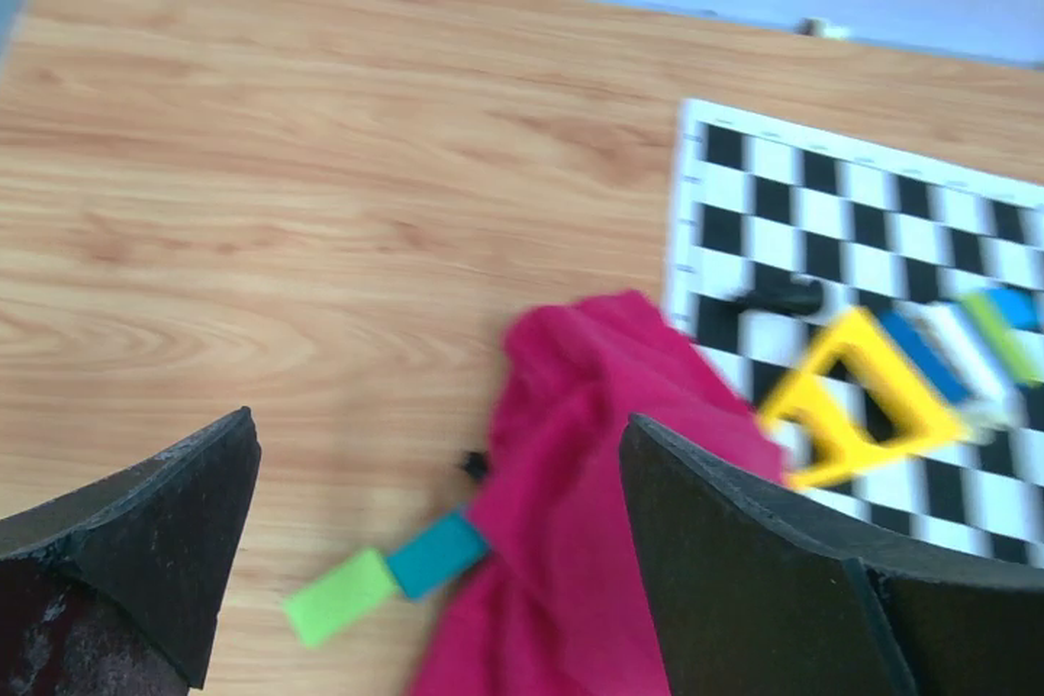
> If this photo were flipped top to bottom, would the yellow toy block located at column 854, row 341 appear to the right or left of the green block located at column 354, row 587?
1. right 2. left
1. right
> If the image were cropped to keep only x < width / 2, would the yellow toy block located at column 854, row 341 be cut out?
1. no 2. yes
2. yes
